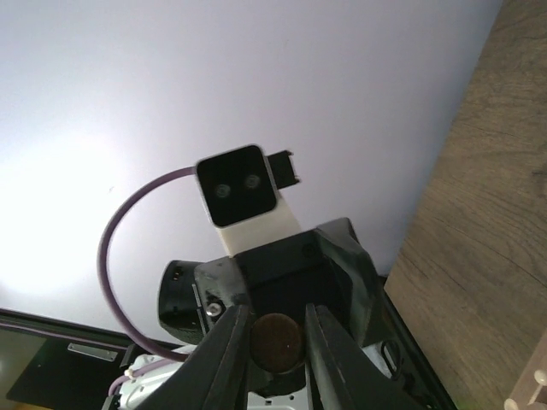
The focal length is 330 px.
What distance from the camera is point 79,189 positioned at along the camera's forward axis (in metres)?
0.65

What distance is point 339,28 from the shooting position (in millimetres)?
564

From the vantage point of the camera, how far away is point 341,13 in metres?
0.56

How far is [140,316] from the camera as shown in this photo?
76.0 cm

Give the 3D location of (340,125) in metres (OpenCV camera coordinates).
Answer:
(0.127, -0.147, 0.613)

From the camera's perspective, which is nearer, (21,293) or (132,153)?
(132,153)

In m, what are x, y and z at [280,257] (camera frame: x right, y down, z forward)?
(0.005, 0.030, 0.189)

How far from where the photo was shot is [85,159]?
0.63m

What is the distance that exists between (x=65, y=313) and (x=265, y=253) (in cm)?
74.7

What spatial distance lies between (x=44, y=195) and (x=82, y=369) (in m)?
0.43

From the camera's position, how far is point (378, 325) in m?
0.15

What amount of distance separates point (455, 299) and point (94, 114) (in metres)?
0.66

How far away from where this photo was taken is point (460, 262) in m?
0.45

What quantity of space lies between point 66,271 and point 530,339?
0.79 m

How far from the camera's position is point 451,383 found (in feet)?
1.34

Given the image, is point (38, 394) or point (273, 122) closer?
point (273, 122)

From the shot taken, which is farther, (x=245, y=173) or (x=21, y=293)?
(x=21, y=293)

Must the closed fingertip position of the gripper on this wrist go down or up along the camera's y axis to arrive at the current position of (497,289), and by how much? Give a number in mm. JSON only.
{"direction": "down", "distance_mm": 62}

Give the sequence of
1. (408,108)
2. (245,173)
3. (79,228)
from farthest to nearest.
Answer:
(79,228) → (408,108) → (245,173)

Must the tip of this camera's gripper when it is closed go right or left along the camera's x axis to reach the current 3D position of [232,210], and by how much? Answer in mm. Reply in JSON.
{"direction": "left", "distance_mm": 25}

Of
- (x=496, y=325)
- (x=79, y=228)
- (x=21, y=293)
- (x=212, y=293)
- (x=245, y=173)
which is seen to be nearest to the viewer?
(x=212, y=293)

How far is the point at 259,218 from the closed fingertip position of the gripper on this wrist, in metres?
0.11

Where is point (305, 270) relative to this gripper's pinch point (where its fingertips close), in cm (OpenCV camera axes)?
(1.7, 0.2, 9.2)

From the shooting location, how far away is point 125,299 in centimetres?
74.3

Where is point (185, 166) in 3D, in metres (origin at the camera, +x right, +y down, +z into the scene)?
(-0.164, -0.074, 0.634)

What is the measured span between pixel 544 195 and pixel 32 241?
33.69 inches

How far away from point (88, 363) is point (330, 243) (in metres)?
0.87
